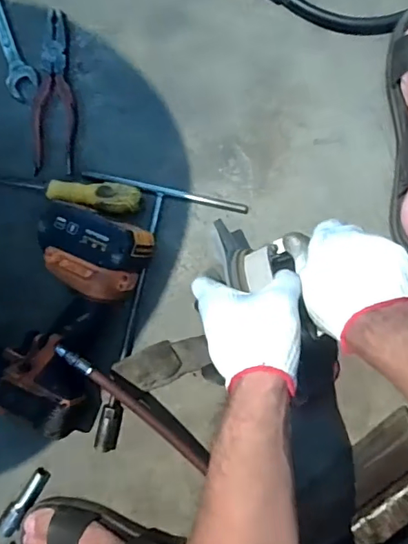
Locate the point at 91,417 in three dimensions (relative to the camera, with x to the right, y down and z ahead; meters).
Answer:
(-0.128, 0.165, 0.589)

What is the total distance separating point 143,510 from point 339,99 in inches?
20.16

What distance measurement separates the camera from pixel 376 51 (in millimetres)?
523

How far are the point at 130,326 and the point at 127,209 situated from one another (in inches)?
5.33

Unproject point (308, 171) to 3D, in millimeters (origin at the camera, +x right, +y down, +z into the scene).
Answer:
(116, -112, 543)

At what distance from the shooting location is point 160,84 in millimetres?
566

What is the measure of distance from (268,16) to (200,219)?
0.245 metres

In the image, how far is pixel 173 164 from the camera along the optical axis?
0.571 m

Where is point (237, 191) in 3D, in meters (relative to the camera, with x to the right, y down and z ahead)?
(0.038, -0.091, 0.559)

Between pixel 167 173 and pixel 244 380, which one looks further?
pixel 167 173

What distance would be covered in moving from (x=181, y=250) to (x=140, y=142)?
13.6cm

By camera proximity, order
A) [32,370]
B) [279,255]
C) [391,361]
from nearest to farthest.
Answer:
[391,361], [279,255], [32,370]

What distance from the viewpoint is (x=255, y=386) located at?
1.189ft

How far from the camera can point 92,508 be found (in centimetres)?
59.2

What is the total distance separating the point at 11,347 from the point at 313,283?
34.3 cm

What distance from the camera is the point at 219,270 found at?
1.571 feet

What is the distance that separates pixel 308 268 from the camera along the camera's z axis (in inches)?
16.87

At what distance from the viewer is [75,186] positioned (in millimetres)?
568

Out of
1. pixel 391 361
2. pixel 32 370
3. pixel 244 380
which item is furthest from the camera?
pixel 32 370

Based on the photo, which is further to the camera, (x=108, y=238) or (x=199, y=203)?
(x=199, y=203)

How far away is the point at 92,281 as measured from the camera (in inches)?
20.05

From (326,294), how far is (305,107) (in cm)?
23.5
